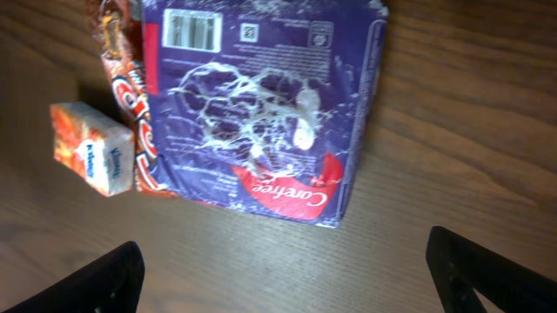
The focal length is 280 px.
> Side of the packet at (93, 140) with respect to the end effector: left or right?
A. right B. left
B
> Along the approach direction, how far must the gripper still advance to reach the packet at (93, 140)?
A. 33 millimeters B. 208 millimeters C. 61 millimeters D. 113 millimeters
D
